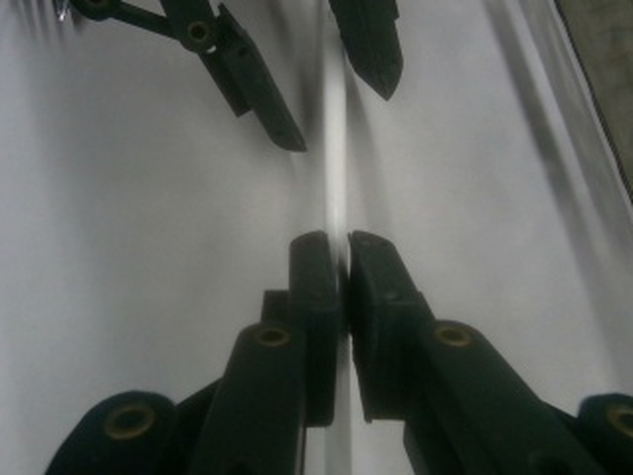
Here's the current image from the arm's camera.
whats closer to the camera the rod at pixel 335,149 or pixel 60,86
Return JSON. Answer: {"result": "rod at pixel 335,149"}
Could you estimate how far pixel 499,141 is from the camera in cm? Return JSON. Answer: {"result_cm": 15.3}
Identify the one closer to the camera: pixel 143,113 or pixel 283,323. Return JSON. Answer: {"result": "pixel 283,323"}
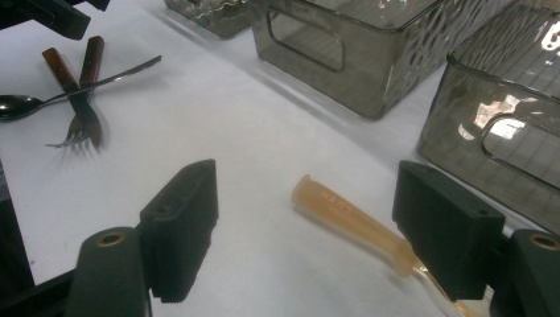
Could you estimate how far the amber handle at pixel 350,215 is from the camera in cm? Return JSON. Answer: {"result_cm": 17.0}
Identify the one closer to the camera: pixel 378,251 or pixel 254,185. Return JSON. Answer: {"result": "pixel 378,251"}
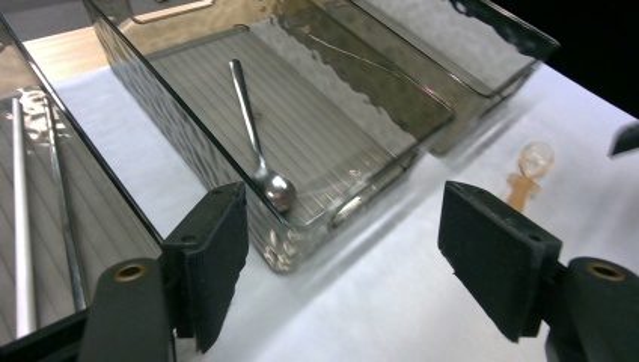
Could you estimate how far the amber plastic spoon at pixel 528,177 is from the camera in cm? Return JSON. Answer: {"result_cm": 30.1}
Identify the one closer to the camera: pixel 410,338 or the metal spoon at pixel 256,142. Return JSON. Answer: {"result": "pixel 410,338"}
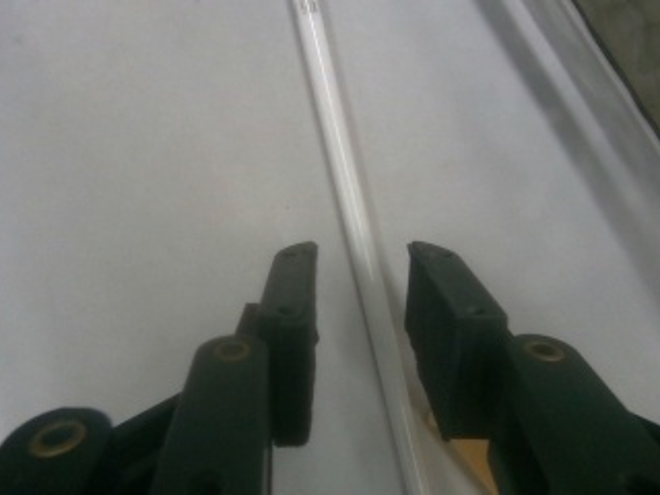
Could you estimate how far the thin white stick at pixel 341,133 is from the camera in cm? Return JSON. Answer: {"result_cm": 13.1}
